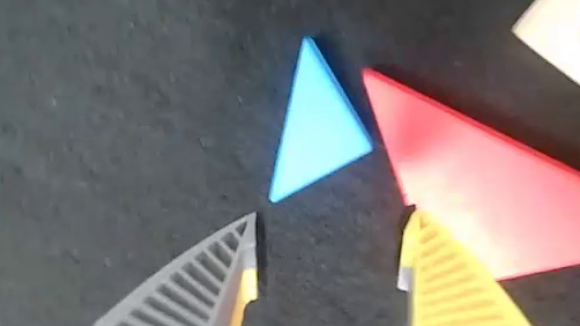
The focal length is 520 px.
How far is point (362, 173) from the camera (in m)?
0.157
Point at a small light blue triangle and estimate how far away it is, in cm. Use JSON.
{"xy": [319, 121], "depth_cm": 14.8}
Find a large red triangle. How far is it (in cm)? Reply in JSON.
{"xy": [499, 192], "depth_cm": 14.2}
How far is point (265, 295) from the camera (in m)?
0.178
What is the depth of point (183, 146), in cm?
16.6
